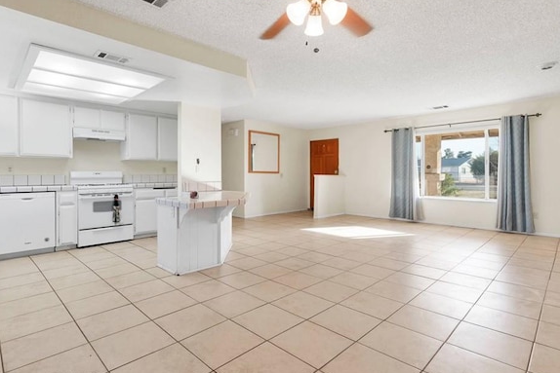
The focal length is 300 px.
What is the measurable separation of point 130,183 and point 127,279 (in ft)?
8.96

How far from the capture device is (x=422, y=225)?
6.35 m

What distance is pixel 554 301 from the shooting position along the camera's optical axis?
8.52 ft

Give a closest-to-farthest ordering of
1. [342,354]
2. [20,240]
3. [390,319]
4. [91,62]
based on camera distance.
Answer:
[342,354] → [390,319] → [91,62] → [20,240]

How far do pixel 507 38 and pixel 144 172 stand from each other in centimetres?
549

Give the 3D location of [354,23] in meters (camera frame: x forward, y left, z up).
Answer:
(2.18, -0.54, 1.18)

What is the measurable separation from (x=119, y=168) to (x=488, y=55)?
218 inches

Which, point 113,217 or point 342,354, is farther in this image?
point 113,217

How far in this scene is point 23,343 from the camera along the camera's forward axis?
1.88 m

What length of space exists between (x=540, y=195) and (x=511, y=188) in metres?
0.42

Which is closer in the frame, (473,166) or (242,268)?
(242,268)

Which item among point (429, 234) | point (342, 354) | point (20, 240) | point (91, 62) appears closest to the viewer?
point (342, 354)

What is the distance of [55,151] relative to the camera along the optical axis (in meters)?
4.32

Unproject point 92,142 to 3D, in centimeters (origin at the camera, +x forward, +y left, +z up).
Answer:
(495, 313, 73)

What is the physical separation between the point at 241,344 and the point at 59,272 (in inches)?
99.7

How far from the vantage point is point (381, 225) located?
20.8 ft

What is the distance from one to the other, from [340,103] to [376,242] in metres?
2.51

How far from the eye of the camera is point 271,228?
5886 mm

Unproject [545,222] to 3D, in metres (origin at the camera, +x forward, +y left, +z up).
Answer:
(5.29, -4.49, -0.61)

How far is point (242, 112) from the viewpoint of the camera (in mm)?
6243

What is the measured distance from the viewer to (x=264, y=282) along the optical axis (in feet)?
9.71

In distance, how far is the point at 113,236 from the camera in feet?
15.0

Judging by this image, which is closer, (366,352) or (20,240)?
(366,352)
